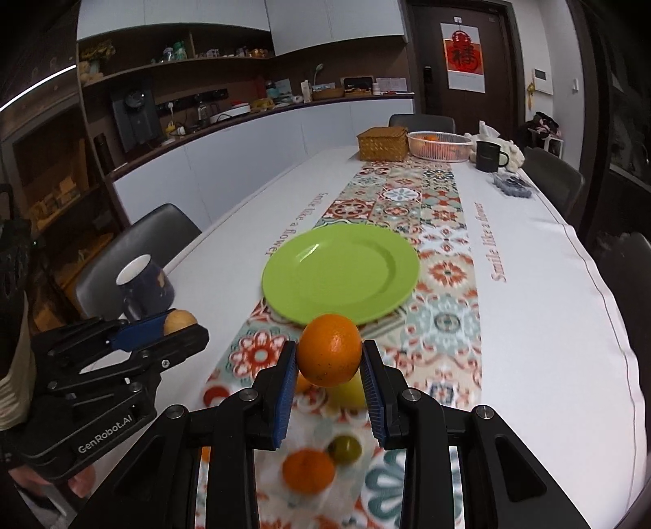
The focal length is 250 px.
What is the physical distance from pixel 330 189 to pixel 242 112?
3.439ft

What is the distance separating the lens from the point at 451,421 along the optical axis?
64 mm

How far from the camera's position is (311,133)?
1.823 metres

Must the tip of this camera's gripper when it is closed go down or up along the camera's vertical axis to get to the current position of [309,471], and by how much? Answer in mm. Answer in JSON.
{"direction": "down", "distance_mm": 108}

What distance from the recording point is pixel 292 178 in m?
0.785

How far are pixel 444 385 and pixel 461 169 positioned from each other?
2.384 feet

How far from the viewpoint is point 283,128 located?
5.180 feet

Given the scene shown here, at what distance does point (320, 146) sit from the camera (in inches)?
74.18

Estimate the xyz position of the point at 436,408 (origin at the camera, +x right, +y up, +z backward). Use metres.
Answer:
(0.033, -0.040, -0.065)

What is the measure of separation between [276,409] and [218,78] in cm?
220.0

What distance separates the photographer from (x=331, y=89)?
1592 millimetres

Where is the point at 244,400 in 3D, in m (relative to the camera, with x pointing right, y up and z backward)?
(-0.027, -0.038, -0.070)

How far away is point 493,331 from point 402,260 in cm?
16.1

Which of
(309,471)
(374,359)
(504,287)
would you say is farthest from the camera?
(504,287)

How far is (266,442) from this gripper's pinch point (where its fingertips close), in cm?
7.2

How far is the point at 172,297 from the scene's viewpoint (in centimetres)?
37.8

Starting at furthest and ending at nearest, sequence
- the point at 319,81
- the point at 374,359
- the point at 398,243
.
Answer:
the point at 319,81 → the point at 398,243 → the point at 374,359

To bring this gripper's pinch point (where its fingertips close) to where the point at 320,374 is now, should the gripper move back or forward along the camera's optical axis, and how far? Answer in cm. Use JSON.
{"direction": "back", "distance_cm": 2.9}

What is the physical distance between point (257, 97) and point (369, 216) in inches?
85.48

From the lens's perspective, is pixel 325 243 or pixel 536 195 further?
pixel 536 195

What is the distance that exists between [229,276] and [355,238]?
0.224 metres

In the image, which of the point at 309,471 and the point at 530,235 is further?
the point at 530,235

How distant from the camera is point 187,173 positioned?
975 mm

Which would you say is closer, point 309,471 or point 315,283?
point 309,471

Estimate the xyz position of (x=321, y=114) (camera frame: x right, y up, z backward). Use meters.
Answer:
(-0.062, 1.319, -1.691)

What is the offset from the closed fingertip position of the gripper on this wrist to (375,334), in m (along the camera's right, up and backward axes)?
(0.051, -0.025, -0.150)

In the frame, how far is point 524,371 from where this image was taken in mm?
200
